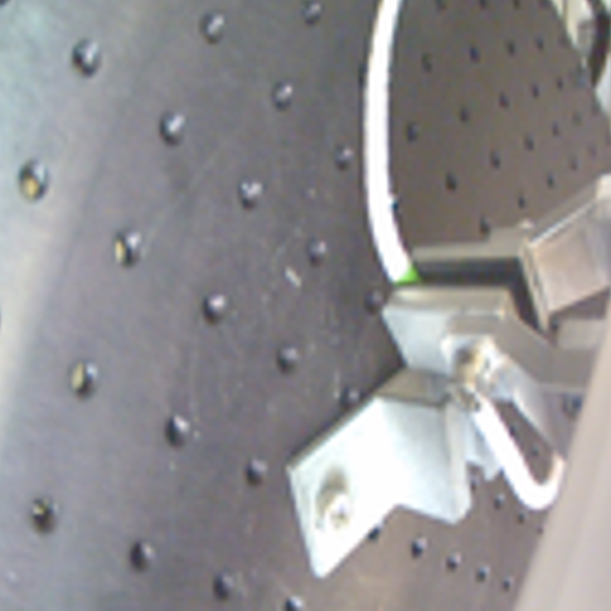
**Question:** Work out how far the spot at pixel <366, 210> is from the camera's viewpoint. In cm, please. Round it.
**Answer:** 16 cm

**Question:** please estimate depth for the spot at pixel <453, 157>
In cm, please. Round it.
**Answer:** 19 cm

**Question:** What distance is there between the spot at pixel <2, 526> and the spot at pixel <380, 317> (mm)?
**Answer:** 116 mm

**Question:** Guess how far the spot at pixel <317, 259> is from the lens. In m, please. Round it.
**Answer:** 0.15 m

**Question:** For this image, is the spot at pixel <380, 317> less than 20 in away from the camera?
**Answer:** Yes

